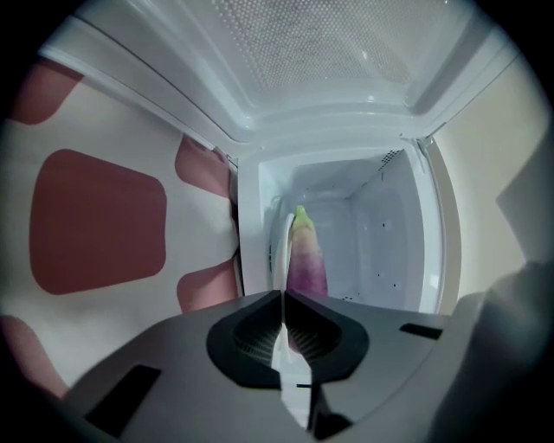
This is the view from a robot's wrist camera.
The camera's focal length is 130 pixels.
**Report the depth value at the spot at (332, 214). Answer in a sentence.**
The depth is 0.363 m.

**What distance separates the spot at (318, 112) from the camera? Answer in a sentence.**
It's about 0.086 m away.

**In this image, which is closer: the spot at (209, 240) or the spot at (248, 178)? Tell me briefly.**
The spot at (209, 240), it seems.

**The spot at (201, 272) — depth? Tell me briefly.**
Looks like 0.104 m.

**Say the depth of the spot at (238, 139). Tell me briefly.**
About 0.110 m from the camera.

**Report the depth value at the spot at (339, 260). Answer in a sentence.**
Its depth is about 0.349 m.

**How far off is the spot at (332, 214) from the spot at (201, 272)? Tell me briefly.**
Somewhere around 0.352 m.

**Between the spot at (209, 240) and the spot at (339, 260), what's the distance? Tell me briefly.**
Best guess: 0.347 m.

